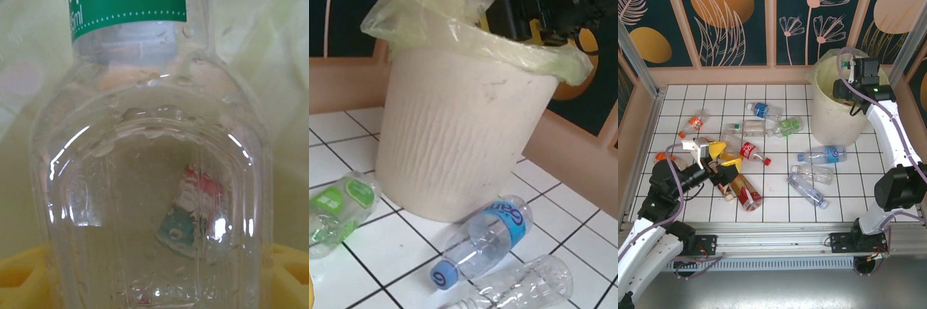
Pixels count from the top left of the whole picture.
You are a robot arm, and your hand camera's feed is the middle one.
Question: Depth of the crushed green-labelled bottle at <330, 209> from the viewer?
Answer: The camera is 18.0 inches from the crushed green-labelled bottle at <330, 209>.

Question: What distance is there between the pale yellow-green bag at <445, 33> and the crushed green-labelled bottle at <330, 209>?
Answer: Somewhere around 9.9 inches.

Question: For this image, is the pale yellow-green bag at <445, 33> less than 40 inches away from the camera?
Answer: yes

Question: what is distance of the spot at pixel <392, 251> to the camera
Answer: Estimated at 19.9 inches.

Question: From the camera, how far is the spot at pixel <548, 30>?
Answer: It's 16.9 inches away.

